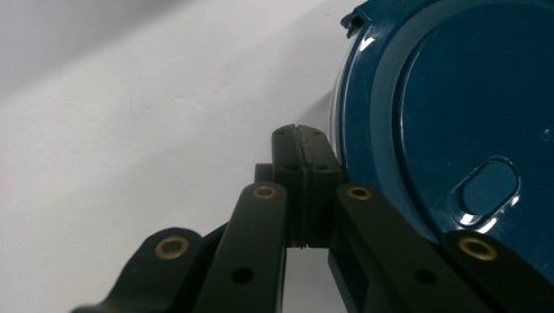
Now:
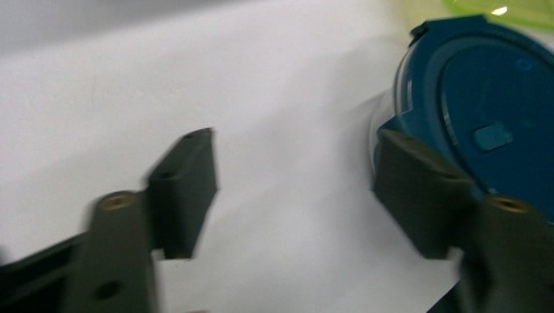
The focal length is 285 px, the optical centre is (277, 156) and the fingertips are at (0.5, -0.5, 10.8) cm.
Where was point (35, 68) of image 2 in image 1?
[66, 93]
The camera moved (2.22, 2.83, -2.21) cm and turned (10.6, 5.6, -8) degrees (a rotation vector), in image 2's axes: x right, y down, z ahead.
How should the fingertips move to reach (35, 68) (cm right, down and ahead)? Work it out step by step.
Match in image 1: (66, 93)
Lens distortion: small
Corrected for the turn = (66, 93) rotated by (-10.6, -5.6, 8) degrees = (36, 112)
Disparity in y = 112 - 68 = 44 px
Pixels from centre = 112 - 156 = -44 px
Depth = (focal length * move down - pixels from centre * move ahead) / disparity = (285 * 2.83 - (-44) * (-2.21)) / 44 = (806.55 - 97.24) / 44 = 709.31 / 44 = 16.1 cm
Right of the camera: about -13.8 cm
Down from the camera: about -5.1 cm
Offset = (right, down, depth) - fingertips = (-13.8, -5.1, 16.1) - (0.5, -0.5, 10.8) = (-14.3, -4.6, 5.3) cm
Between the fingers? no
